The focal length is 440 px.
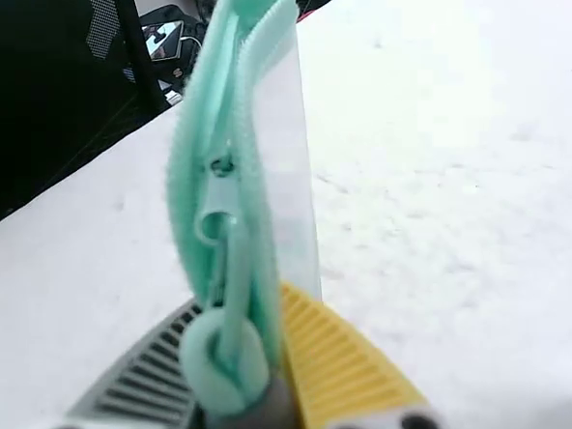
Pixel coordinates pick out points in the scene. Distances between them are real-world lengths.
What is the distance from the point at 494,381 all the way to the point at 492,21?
1.507ft

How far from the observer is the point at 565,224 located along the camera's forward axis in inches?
12.06

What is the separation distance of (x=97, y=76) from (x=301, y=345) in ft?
1.967

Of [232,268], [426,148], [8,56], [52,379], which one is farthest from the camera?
[8,56]

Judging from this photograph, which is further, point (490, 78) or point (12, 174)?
point (12, 174)

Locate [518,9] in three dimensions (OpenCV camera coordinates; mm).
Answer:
(287, -254, 541)

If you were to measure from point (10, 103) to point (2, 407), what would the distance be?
38.9cm

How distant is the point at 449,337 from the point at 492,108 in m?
0.248

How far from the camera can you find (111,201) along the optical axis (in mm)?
455

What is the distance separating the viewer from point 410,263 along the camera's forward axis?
317 millimetres

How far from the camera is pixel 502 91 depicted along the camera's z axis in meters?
0.431

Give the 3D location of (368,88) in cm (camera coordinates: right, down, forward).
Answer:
(9.4, -14.4, 49.7)

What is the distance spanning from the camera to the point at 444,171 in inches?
14.68

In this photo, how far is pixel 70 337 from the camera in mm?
343

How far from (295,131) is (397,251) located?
0.189 metres

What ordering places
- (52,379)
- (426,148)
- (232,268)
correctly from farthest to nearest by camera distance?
(426,148) → (52,379) → (232,268)

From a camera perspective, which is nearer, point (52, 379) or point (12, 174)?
point (52, 379)

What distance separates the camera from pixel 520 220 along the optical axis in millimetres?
318

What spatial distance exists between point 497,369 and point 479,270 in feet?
0.231

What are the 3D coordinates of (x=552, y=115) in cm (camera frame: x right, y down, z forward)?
(23.5, -8.7, 38.9)

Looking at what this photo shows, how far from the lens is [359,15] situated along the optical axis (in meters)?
0.645

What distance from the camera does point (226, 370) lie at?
0.392ft
